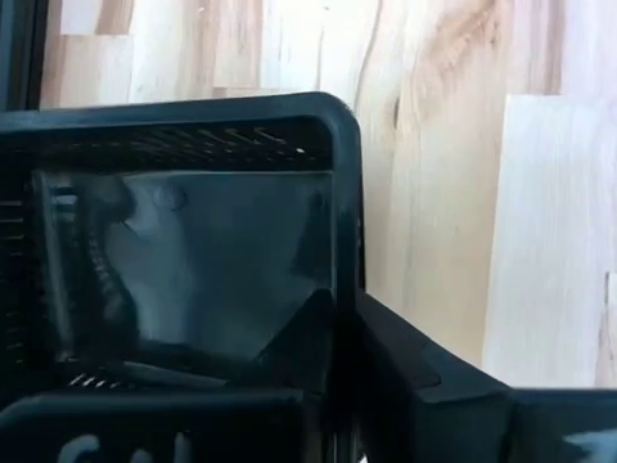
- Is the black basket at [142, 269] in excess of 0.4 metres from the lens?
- Nope.
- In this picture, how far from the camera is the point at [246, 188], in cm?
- 16.7 centimetres.
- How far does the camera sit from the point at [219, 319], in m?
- 0.175 metres.
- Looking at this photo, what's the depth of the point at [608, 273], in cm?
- 16.6 centimetres.
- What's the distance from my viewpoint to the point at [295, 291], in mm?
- 167 millimetres.
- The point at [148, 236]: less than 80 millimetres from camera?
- Nope.
